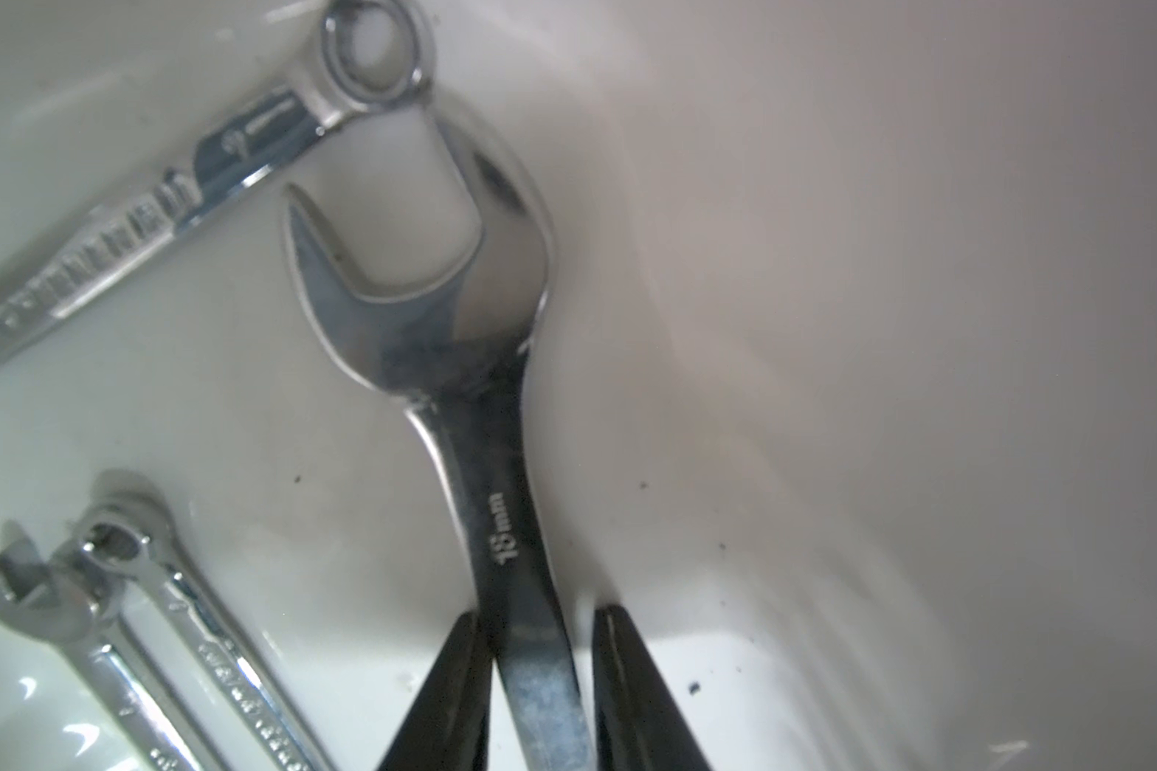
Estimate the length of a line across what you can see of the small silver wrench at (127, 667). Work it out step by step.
True size ≈ 5.6 cm
Opposite edges: (5, 548), (221, 759)
Size in the image = √((221 − 5)² + (759 − 548)²) = 302 px
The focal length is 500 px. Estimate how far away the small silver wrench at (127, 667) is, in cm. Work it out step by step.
Depth = focal length × true size / size in the image = 500 × 5.6 / 302 = 9.3 cm
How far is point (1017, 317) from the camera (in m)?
0.071
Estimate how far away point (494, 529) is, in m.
0.079
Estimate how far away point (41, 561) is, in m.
0.085
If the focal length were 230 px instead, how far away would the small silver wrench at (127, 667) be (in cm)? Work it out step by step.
Depth = focal length × true size / size in the image = 230 × 5.6 / 302 = 4.3 cm
